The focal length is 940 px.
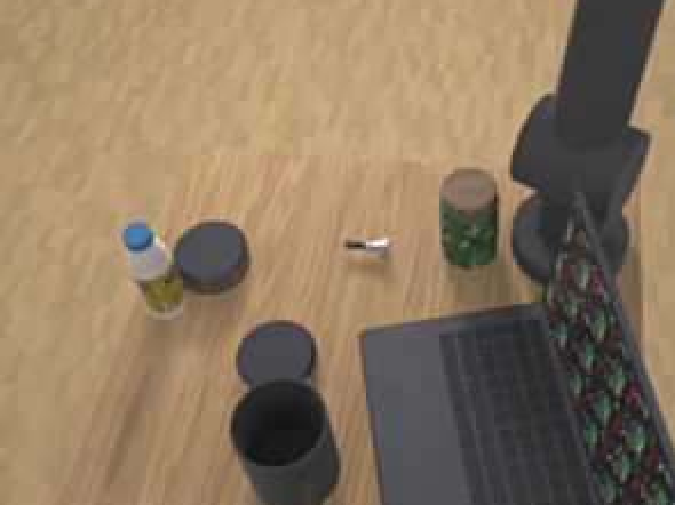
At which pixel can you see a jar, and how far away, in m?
[470,218], 0.982 m

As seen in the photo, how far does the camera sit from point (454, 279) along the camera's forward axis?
105.6cm

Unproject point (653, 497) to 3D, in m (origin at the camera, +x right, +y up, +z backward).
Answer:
(0.251, -0.193, -0.749)

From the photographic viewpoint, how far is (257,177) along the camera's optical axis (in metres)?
1.175

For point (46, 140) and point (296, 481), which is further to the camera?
point (46, 140)

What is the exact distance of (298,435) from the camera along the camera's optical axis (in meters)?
0.969

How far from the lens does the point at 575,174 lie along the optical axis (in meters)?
0.892

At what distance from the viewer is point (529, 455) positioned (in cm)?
91.8

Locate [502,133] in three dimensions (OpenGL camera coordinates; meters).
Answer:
(0.390, 0.281, -2.180)

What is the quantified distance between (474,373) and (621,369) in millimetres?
210

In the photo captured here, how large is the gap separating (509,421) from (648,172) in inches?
50.91

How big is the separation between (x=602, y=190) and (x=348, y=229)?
0.335m

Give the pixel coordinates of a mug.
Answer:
(282, 439)

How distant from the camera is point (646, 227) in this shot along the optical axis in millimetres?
1984

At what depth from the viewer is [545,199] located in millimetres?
966

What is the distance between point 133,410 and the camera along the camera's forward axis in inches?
39.84

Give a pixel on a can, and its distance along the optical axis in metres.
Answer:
(211, 257), 1.069 metres

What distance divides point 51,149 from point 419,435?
5.336 feet
